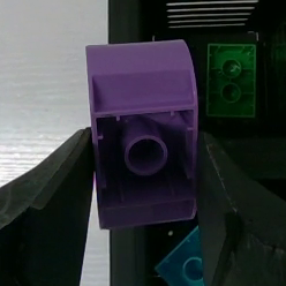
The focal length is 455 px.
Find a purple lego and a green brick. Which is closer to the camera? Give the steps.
Purple lego: at (143, 148), depth ≈ 15.1 cm
Green brick: at (232, 80), depth ≈ 29.5 cm
Compare the depths: 15.1 < 29.5
Closer to the camera: purple lego
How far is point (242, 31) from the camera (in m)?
0.312
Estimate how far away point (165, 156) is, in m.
0.143
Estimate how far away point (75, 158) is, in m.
0.116
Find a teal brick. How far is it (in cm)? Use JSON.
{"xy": [187, 271], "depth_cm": 24.0}
